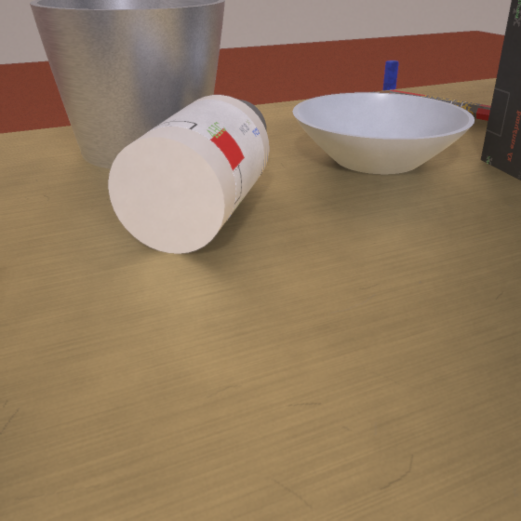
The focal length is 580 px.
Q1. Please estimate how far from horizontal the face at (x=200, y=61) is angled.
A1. Roughly 80 deg

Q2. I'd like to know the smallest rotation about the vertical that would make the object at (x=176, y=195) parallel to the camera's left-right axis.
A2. Roughly 75 deg

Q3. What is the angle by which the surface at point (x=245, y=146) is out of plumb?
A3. Roughly 27 deg

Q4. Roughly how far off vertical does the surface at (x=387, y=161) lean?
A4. Roughly 45 deg

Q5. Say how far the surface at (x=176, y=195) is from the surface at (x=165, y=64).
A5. Roughly 0.101 m

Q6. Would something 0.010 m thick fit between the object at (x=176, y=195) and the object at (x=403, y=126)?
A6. Yes

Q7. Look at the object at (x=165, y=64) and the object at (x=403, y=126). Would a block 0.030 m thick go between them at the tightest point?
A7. Yes

